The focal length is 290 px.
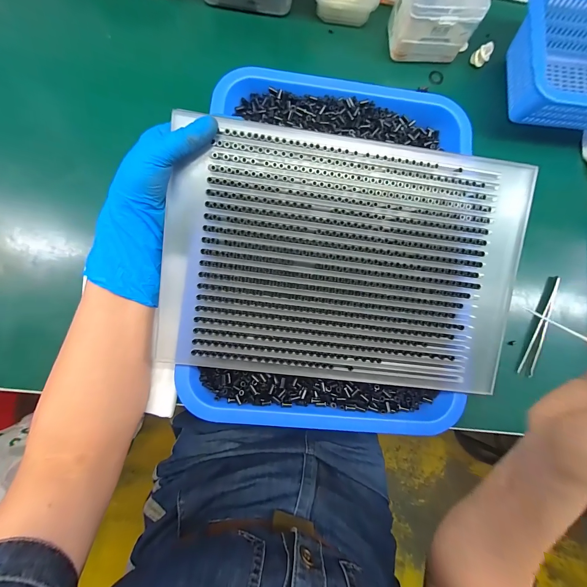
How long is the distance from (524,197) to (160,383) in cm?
40.6

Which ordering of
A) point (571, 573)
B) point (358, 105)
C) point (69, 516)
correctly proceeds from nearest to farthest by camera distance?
1. point (69, 516)
2. point (358, 105)
3. point (571, 573)

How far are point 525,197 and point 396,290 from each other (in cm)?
15.1

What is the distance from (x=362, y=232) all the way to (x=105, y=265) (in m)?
0.230

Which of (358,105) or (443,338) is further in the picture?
(358,105)

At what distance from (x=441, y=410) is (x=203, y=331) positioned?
0.856 ft

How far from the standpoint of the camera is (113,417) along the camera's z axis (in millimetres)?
256

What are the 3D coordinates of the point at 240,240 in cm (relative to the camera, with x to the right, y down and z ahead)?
(-4.9, -4.8, 26.2)

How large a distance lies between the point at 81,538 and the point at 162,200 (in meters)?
0.274

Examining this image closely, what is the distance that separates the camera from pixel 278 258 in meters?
0.266

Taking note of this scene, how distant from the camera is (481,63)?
38.2 cm

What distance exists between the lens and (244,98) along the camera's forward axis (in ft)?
1.115

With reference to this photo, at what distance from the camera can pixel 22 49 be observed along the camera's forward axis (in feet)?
1.262

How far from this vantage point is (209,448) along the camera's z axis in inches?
15.57

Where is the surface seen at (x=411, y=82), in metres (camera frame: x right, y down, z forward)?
(0.158, -0.283, 0.384)

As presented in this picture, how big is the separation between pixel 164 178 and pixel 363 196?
0.176m

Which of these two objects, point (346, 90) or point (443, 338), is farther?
point (346, 90)

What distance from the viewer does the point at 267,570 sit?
0.215 meters

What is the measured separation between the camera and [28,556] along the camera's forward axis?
0.180 meters

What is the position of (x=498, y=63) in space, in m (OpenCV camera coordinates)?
(0.276, -0.310, 0.386)

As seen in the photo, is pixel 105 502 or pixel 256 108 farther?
pixel 256 108

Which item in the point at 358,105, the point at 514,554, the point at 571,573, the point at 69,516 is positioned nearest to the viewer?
the point at 69,516

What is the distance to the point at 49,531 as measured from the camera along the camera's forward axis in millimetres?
197
